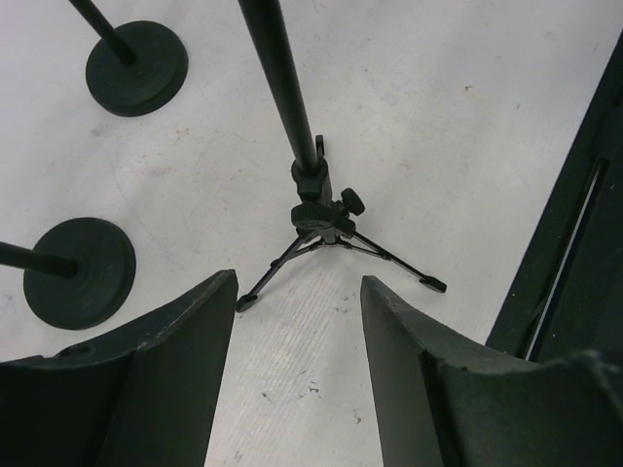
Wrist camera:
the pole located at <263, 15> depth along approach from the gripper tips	1 inch
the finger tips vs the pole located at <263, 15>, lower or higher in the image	lower
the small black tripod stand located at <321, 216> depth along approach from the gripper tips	2 inches
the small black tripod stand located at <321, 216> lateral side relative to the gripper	right
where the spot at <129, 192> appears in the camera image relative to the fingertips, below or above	above
